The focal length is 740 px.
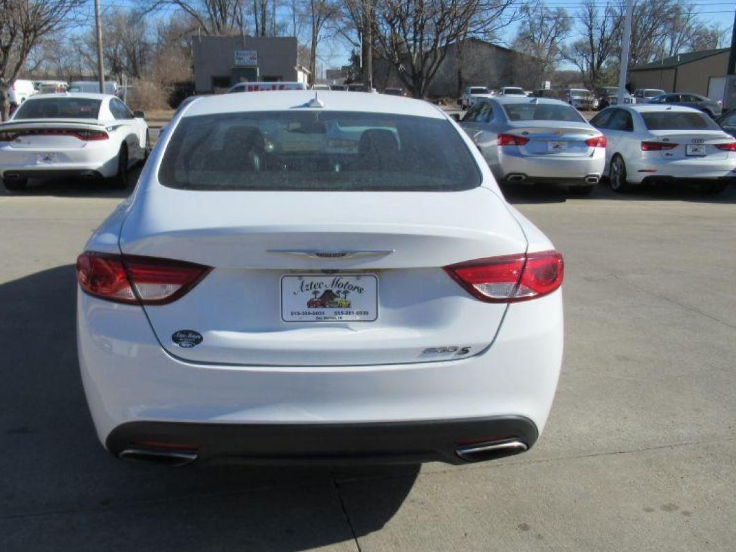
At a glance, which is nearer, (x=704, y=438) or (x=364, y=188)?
(x=364, y=188)

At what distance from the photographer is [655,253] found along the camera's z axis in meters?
8.22

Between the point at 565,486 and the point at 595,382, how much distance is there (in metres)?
1.31

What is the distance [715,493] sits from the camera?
3.31 m

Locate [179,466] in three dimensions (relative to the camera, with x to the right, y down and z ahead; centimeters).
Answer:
(-69, 69, 268)

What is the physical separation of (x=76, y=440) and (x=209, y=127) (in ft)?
5.49

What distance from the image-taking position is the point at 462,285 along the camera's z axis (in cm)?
263

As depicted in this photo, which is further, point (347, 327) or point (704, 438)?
point (704, 438)

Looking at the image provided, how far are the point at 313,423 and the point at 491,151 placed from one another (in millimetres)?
9806

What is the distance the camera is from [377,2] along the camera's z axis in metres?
17.4

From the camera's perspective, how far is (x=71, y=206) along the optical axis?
10.4 m

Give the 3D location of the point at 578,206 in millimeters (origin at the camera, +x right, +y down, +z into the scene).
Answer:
(3283, -1085, 11748)

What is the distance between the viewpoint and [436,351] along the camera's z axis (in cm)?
260

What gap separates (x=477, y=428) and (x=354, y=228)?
0.84m

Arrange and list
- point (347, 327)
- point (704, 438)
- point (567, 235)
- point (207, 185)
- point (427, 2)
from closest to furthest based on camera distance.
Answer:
point (347, 327) → point (207, 185) → point (704, 438) → point (567, 235) → point (427, 2)

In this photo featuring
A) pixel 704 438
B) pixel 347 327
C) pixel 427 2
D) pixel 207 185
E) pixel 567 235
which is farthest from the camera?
pixel 427 2

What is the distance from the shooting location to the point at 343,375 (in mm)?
2530

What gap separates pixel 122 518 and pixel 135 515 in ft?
0.17

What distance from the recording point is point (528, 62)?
73.3 m

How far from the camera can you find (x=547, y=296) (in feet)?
9.18

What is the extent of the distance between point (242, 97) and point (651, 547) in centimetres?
302

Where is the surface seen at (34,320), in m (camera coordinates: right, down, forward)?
(-2.42, 0.33, 5.32)

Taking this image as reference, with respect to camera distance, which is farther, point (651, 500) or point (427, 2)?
point (427, 2)
